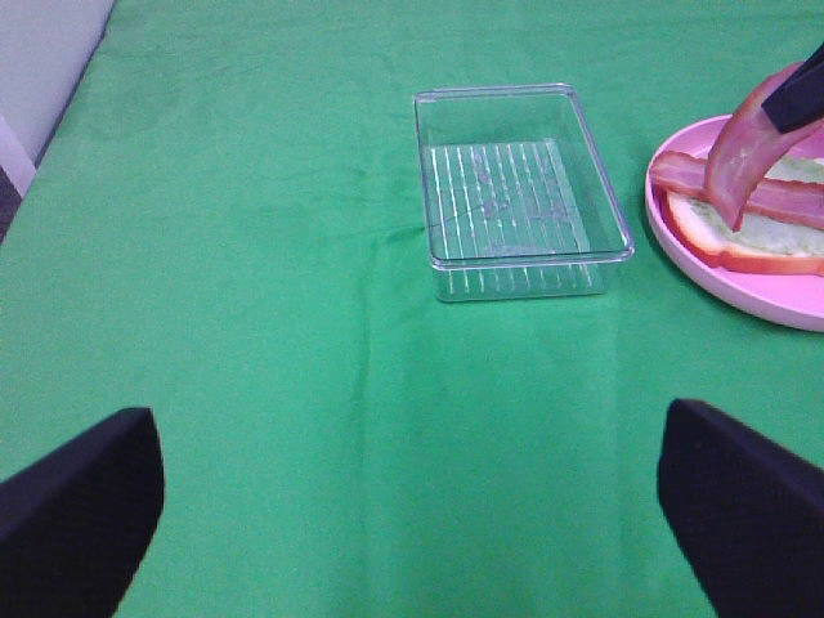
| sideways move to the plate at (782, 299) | right 25.9 cm |
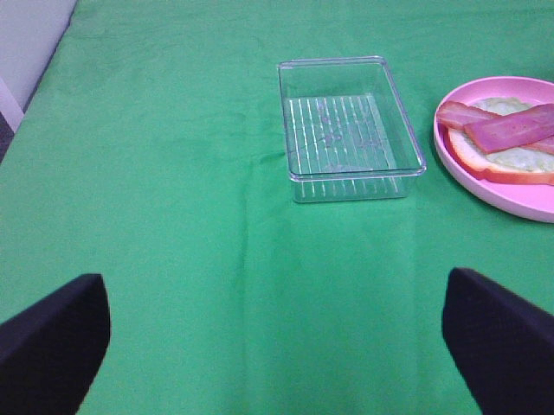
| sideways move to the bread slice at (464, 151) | right 20.7 cm |
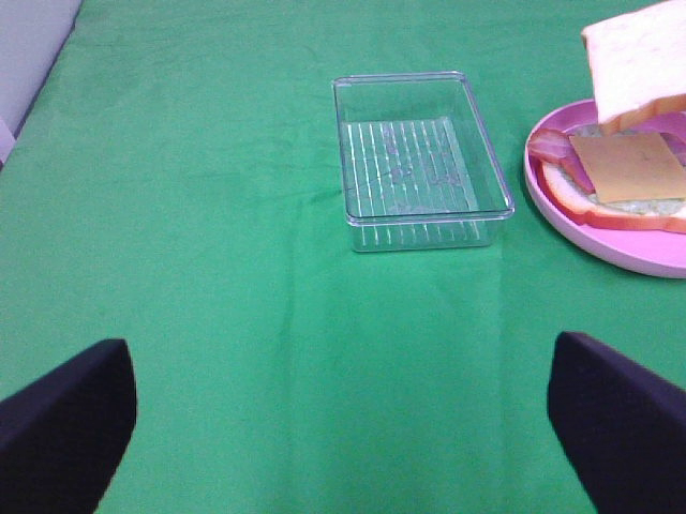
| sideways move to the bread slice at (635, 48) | right 22.7 cm |
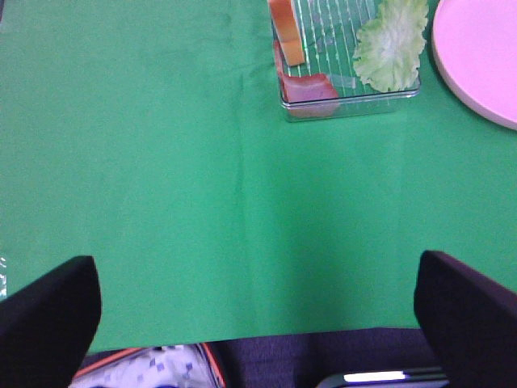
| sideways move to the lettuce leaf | right 14.8 cm |
